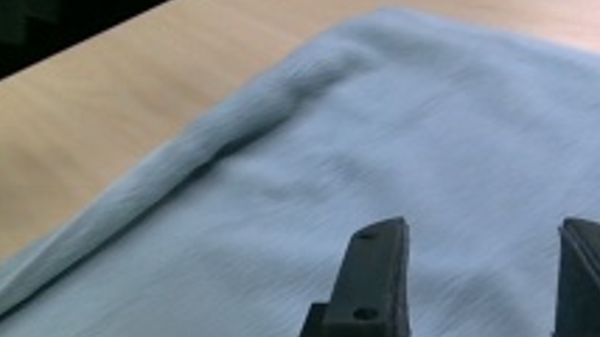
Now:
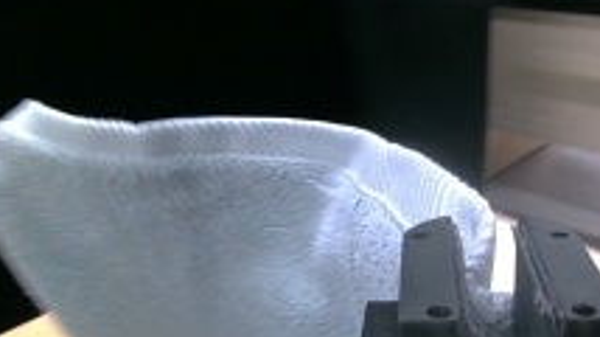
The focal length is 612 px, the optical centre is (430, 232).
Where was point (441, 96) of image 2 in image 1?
out of view
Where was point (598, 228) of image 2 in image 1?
out of view
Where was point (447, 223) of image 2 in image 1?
moved
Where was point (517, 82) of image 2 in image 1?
out of view
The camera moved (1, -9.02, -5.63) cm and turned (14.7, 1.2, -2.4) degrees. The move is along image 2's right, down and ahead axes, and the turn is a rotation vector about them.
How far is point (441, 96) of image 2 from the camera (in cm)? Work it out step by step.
In image 1: out of view, so can't triangulate
Depth by eye ~ 151.9 cm
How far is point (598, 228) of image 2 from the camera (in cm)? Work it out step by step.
In image 1: out of view, so can't triangulate
Depth by eye ~ 182.4 cm
